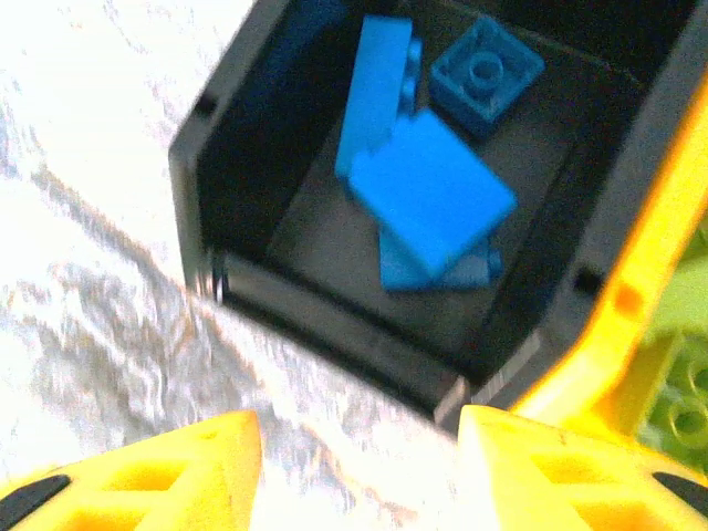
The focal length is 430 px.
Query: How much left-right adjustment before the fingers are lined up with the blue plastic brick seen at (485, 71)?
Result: Something like 53 mm to the right.
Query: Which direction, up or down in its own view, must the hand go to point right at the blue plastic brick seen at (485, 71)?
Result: Direction: up.
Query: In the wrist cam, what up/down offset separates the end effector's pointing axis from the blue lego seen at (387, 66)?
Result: Nudge it 71 mm up.
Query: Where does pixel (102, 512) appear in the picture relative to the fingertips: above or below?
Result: Pixel (102, 512) appears below the fingertips in the picture.
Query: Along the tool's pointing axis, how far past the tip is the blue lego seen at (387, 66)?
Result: It's 111 mm.
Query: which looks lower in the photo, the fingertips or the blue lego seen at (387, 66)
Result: In the photo, the fingertips appear lower than the blue lego seen at (387, 66).
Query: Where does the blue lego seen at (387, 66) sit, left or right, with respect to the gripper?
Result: From what I can see, right.
